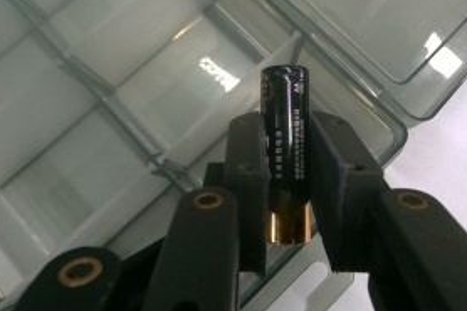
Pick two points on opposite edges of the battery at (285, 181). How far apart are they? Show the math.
Actual span: about 4.4 cm
Opposite edges: (284, 66), (286, 244)
Apparent span = sqrt((286 - 284)^2 + (244 - 66)^2) = 178 px
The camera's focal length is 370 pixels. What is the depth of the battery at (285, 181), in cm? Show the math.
Distance = focal length * actual span / apparent span = 370 * 4.4 / 178 = 9.1 cm
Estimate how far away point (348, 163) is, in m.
0.07
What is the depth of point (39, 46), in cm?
16.4
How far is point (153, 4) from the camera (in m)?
0.13
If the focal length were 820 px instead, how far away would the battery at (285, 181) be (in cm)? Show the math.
Distance = focal length * actual span / apparent span = 820 * 4.4 / 178 = 20.3 cm
